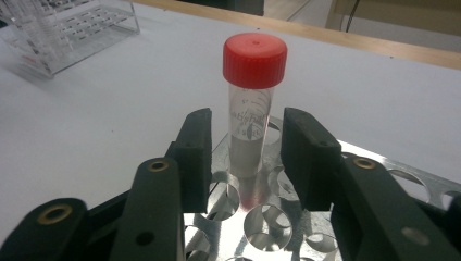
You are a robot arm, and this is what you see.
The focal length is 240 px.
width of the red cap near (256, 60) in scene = 2.0 centimeters
